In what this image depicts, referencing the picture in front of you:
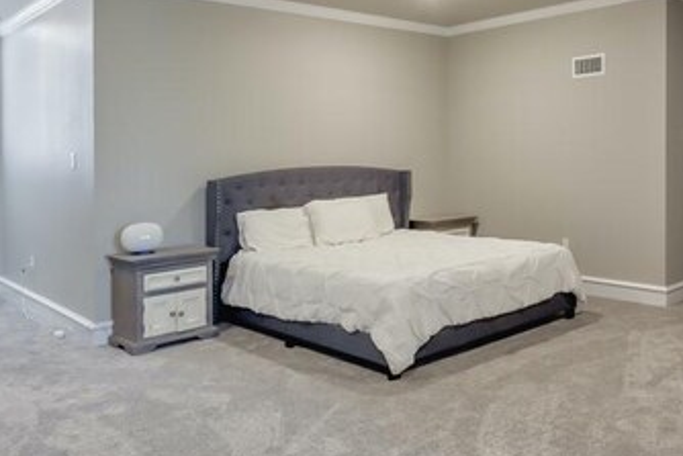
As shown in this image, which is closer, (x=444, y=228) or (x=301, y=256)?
(x=301, y=256)

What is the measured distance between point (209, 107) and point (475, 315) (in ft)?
8.73

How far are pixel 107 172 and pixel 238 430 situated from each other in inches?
96.3

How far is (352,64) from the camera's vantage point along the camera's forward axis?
6337 mm

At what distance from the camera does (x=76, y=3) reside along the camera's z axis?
17.2 feet

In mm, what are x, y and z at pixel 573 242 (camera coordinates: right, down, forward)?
(2070, 131, 5985)

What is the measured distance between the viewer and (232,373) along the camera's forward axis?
4.26 metres

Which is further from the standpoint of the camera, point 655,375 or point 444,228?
point 444,228

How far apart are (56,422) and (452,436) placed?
1900 millimetres

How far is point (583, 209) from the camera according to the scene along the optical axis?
588cm

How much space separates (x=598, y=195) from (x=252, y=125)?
9.76 feet

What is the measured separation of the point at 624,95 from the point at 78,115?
4228 mm

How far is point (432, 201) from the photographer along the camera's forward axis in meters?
7.12

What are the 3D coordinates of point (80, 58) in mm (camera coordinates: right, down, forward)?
(-1835, -1228, 5187)

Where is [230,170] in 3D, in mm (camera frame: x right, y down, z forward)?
(-861, -467, 5675)

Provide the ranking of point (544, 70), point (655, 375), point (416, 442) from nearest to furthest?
point (416, 442) → point (655, 375) → point (544, 70)

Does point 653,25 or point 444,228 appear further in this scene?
point 444,228

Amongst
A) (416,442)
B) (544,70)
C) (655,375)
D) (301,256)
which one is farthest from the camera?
(544,70)

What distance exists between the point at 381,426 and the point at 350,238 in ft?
8.22

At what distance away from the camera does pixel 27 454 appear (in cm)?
326

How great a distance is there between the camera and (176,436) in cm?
335

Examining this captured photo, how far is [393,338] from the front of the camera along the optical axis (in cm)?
390

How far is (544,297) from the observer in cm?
478
